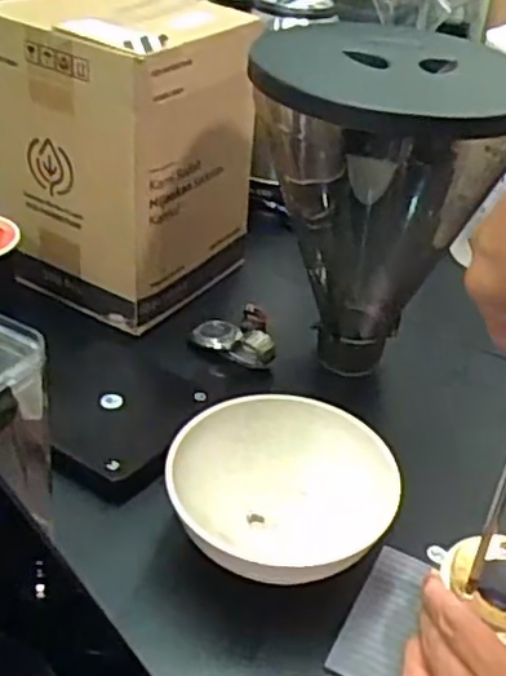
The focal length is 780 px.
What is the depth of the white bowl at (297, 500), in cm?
50.2
